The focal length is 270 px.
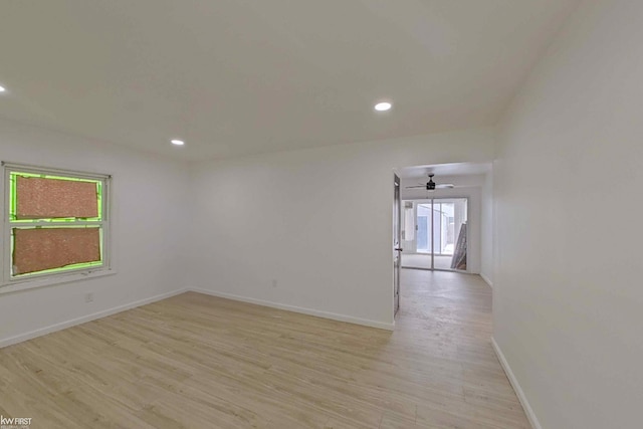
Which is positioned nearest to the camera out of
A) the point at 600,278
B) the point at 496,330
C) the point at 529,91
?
the point at 600,278

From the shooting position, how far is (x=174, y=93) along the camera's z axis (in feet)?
7.48

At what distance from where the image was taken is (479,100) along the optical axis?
7.84ft

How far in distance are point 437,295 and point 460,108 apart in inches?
139

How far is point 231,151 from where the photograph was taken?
425 cm

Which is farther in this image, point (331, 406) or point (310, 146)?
point (310, 146)

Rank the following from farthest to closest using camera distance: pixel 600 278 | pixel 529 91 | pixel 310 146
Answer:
pixel 310 146 > pixel 529 91 > pixel 600 278

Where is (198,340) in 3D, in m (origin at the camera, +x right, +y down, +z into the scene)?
(-1.44, 1.47, 3.14)

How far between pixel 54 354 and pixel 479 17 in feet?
15.0

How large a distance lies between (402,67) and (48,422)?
3508 mm

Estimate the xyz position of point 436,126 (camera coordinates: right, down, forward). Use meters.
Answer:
(1.30, -1.00, 3.04)

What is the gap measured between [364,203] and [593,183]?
2.55m

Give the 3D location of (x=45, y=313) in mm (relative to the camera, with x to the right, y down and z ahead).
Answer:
(-3382, 1220, 3291)

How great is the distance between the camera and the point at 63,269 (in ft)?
11.5

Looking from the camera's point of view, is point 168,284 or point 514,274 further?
point 168,284

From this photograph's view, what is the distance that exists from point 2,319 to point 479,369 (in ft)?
16.5

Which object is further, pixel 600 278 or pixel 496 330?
pixel 496 330

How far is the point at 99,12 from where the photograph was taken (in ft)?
4.53

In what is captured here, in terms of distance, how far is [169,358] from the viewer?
2.73m

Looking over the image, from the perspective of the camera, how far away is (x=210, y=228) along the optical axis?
493 centimetres

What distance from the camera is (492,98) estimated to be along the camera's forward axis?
2.35 m

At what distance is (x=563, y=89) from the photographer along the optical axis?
1466 millimetres

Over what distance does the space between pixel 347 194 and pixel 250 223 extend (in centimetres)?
179
